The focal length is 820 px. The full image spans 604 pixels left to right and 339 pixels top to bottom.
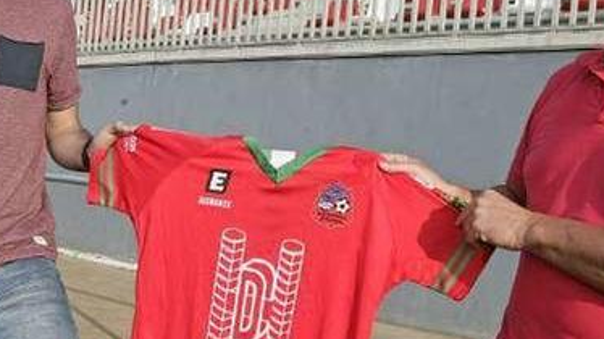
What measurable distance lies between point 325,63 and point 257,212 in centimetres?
719

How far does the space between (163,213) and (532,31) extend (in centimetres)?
607

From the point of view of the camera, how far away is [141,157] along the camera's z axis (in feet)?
8.80

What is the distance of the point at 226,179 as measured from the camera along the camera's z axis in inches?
102

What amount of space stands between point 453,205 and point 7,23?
1.26m

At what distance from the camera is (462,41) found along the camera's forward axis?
8302mm

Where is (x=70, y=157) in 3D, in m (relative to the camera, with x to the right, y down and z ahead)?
(-0.69, -0.04, 2.43)

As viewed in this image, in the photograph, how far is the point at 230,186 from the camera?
2.59 m

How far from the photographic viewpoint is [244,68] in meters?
10.5

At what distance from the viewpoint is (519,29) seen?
796cm

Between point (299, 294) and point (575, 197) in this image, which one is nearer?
point (575, 197)

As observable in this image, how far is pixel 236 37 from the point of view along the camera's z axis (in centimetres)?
1084

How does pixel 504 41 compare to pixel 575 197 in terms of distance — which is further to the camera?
pixel 504 41

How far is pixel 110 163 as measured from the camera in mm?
2673

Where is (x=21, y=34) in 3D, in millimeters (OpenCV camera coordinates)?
(-724, -347, 2110)

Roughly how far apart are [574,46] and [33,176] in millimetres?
6433

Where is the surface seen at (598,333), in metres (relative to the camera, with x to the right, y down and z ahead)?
(0.53, 0.29, 1.47)

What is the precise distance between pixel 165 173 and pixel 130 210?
0.17 meters

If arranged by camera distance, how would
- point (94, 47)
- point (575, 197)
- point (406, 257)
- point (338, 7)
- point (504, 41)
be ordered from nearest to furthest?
point (575, 197)
point (406, 257)
point (504, 41)
point (338, 7)
point (94, 47)

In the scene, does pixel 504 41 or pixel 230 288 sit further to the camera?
pixel 504 41

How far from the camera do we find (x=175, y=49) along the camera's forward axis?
11.6 m

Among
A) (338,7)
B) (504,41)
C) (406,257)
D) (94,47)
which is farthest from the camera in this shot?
(94,47)

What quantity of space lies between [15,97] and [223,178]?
2.45ft
